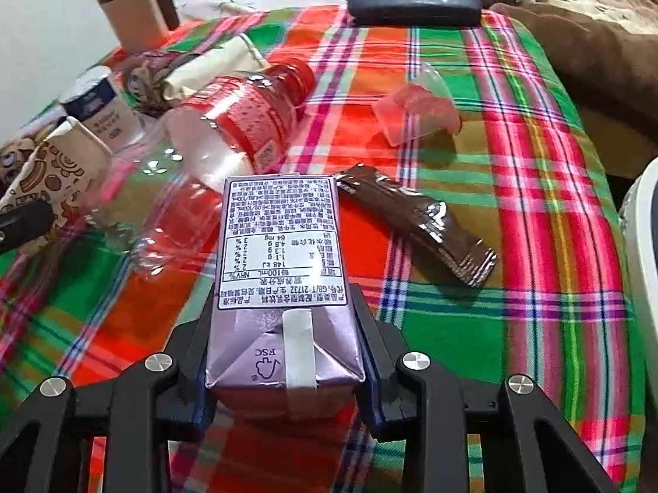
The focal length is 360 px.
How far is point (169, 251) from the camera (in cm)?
16.4
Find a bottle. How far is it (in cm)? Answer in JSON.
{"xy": [226, 146], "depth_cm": 15.7}
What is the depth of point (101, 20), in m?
1.149
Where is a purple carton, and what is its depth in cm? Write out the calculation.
Position in the image: (282, 280)
Opposite edges: (214, 296), (349, 296)
Size in the image = 349 - 214 = 135 px
True size ≈ 3.4 cm
Depth = focal length × true size / size in the image = 360 × 3.4 / 135 = 9.1 cm
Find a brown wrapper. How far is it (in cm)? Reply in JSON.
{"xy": [418, 224], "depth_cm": 14.4}
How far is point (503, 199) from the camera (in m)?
0.152
